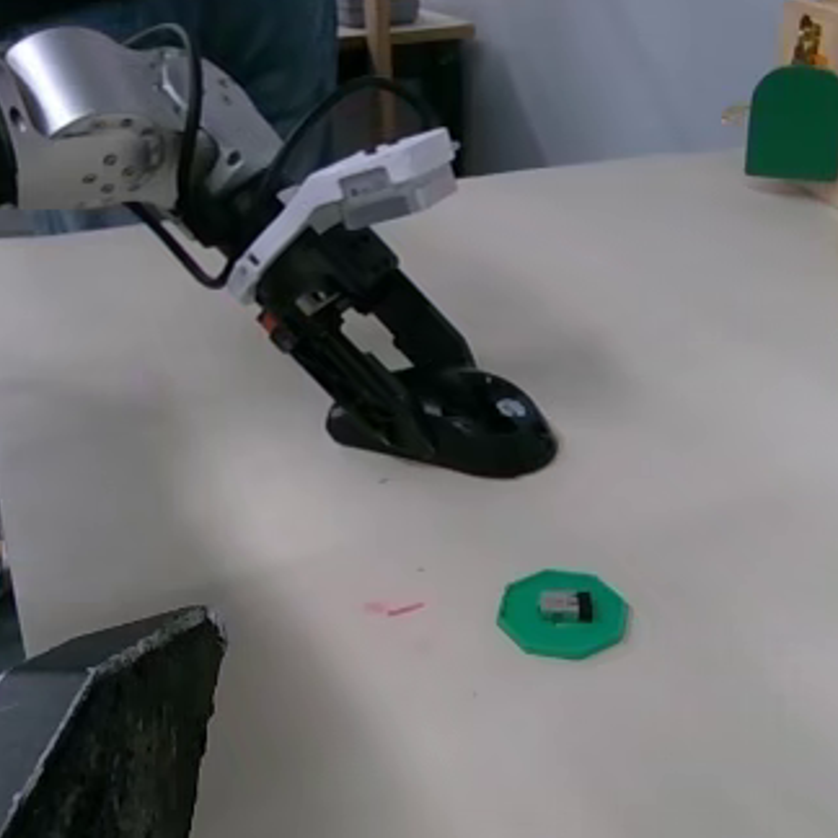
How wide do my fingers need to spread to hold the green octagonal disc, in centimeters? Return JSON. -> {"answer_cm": 4.8}
